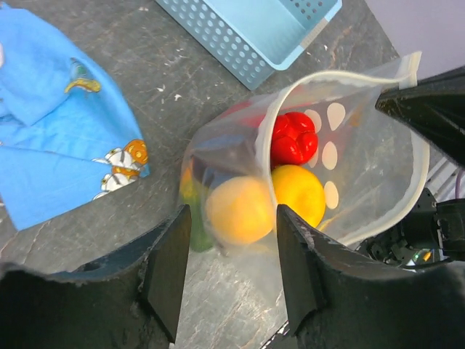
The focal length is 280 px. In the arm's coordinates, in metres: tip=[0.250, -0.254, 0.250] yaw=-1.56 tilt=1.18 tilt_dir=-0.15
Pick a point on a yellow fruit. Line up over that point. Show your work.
Yellow fruit: pixel (240, 210)
Where the gripper would land: (170, 236)
Offset right in the image ≈ 0.036 m
Offset up in the image ≈ 0.014 m
Image right, in the arm's axes = (cos(yaw), sin(yaw)) = (cos(-1.56), sin(-1.56)) = (0.011, -1.000)
Image up, in the arm's axes = (-sin(yaw), cos(yaw)) = (1.000, 0.011)
Move = offset right × image right + offset up × image up = 0.036 × (0.011, -1.000) + 0.014 × (1.000, 0.011) = (0.014, -0.036) m
New position = tip + move = (0.250, -0.254) + (0.014, -0.036) = (0.264, -0.290) m
Distance to move = √(0.014² + (-0.036)²) = 0.039 m
Lined up already (within 0.02 m)? 0.039 ≥ 0.02, so no
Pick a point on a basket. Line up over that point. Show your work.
Basket: pixel (257, 38)
Where the gripper would land: (170, 236)
Offset right in the image ≈ 0.127 m
Offset up in the image ≈ 0.328 m
Image right, in the arm's axes = (cos(yaw), sin(yaw)) = (cos(-1.56), sin(-1.56)) = (0.011, -1.000)
Image up, in the arm's axes = (-sin(yaw), cos(yaw)) = (1.000, 0.011)
Move = offset right × image right + offset up × image up = 0.127 × (0.011, -1.000) + 0.328 × (1.000, 0.011) = (0.329, -0.123) m
New position = tip + move = (0.250, -0.254) + (0.329, -0.123) = (0.579, -0.377) m
Distance to move = √(0.329² + (-0.123)²) = 0.351 m
Lined up already (within 0.02 m)? 0.351 ≥ 0.02, so no
